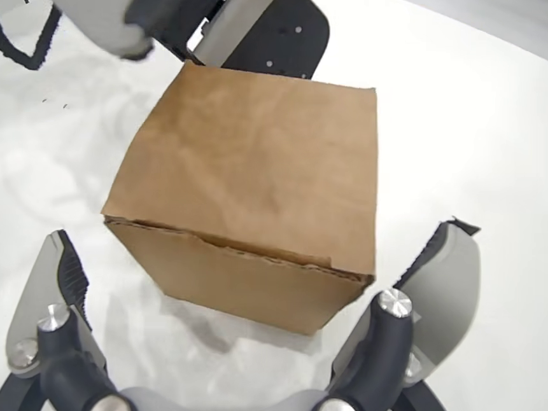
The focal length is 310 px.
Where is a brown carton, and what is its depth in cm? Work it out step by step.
Pixel: (242, 196)
Endpoints: (115, 179), (374, 217)
Size in the image = √((374 - 115)² + (217 - 179)²) = 262 px
Real size ≈ 7.9 cm
Distance from the camera = focal length × real size / size in the image = 310 × 7.9 / 262 = 9.3 cm
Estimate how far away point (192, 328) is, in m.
0.162
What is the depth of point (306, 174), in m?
0.090
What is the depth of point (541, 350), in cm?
14.2
